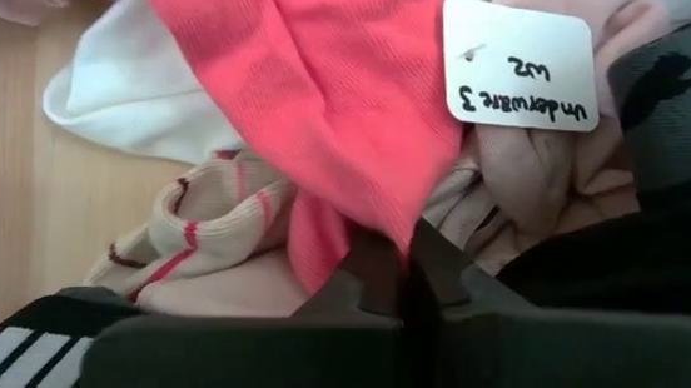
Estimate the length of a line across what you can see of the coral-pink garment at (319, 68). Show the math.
Actual size ≈ 6.4 cm
Edges: (229, 117), (442, 2)
Size in pixels = sqrt((442 - 229)^2 + (117 - 2)^2) = 242 px
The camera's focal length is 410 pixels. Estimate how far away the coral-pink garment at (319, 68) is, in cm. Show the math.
Distance from the camera = focal length * actual size / size in pixels = 410 * 6.4 / 242 = 10.8 cm
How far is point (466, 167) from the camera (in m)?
0.111
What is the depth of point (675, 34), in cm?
8.7
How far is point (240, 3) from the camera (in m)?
0.094
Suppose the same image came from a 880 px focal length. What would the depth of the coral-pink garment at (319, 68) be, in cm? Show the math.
Distance from the camera = focal length * actual size / size in pixels = 880 * 6.4 / 242 = 23.3 cm
